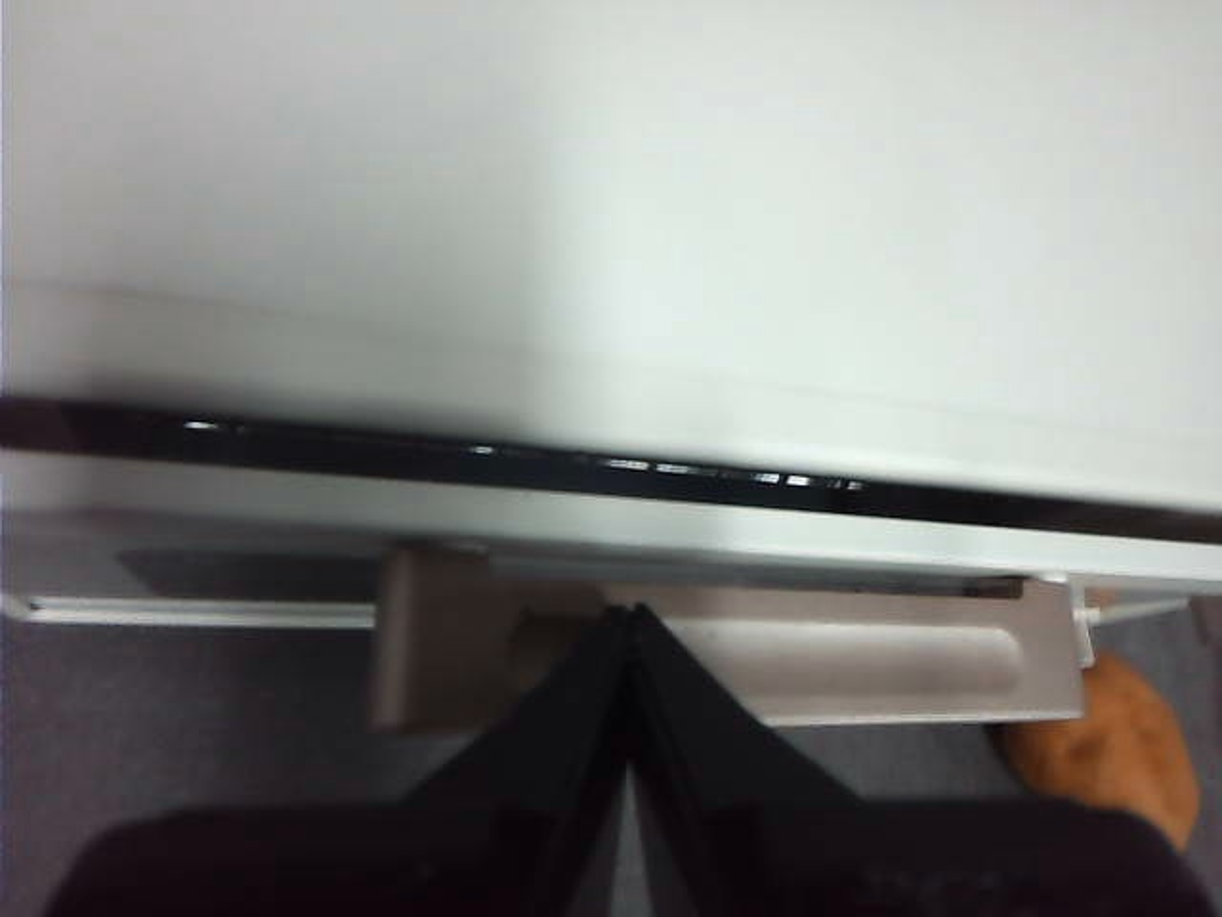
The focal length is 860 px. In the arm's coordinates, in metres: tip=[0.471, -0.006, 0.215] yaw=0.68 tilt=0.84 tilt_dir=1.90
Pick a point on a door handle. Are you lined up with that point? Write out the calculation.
Door handle: pixel (764, 660)
Spot straight below the gripper: (631, 667)
Error right in the image ≈ 0.029 m
Error up in the image ≈ 0.005 m
Image right, in the arm's axes = (cos(yaw), sin(yaw)) = (cos(0.68), sin(0.68)) = (0.778, 0.629)
Image up, in the arm's axes = (-sin(yaw), cos(yaw)) = (-0.629, 0.778)
Move = error right * image right + error up * image up = 0.029 * (0.778, 0.629) + 0.005 * (-0.629, 0.778) = (0.019, 0.022) m
New position = tip + move = (0.471, -0.006) + (0.019, 0.022) = (0.490, 0.016) m
Length of the move = sqrt(0.019^2 + 0.022^2) = 0.029 m
Lined up (within 0.02 m)? 0.029 >= 0.02, so no
